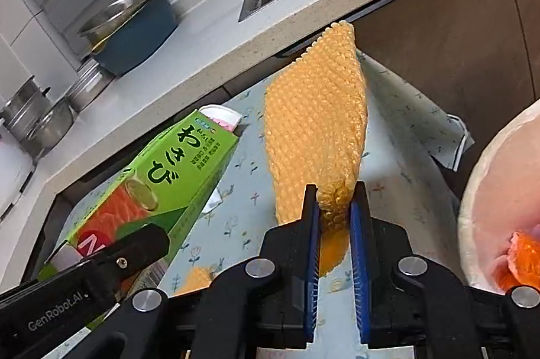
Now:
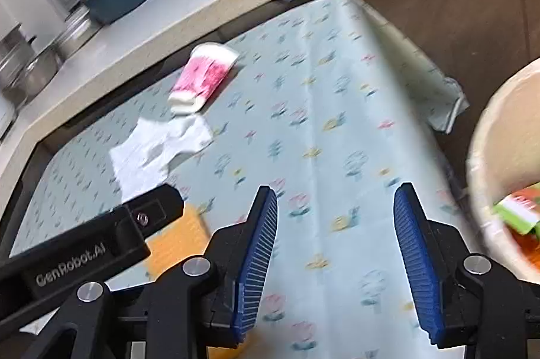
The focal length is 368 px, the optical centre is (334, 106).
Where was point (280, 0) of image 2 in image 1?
[280, 55]
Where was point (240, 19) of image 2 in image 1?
[243, 75]
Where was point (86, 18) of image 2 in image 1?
[97, 70]
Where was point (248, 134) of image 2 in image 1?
[253, 195]
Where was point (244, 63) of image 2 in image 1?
[248, 122]
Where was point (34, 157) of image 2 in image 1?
[55, 208]
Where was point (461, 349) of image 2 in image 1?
out of view
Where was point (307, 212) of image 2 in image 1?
hidden
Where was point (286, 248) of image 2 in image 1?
hidden
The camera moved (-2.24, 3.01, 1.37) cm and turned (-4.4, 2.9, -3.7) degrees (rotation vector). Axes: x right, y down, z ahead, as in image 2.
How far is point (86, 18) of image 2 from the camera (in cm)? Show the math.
Same point in image 1: (97, 70)
Lens distortion: too large to triangulate
Depth by eye ≈ 82.7 cm
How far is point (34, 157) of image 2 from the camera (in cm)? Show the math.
Same point in image 1: (55, 208)
Lens distortion: too large to triangulate
Depth by eye ≈ 57.7 cm
